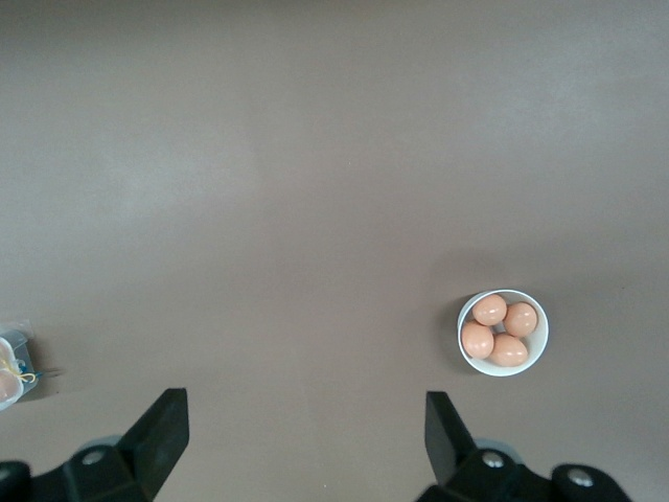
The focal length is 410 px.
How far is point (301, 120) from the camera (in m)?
0.537
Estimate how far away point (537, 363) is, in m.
0.576
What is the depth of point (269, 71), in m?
0.529
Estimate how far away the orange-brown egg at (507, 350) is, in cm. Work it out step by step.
Physical size ≈ 4.4 cm
Edge pixels: (494, 347), (527, 356)
Apparent size = sqrt((527 - 494)^2 + (356 - 347)^2) = 34 px
Distance = focal length * physical size / apparent size = 410 * 4.4 / 34 = 53.1 cm
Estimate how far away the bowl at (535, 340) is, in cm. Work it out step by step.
Physical size ≈ 11.3 cm
Edge pixels: (502, 290), (502, 375)
Apparent size = 375 - 290 = 85 px
Distance = focal length * physical size / apparent size = 410 * 11.3 / 85 = 54.5 cm
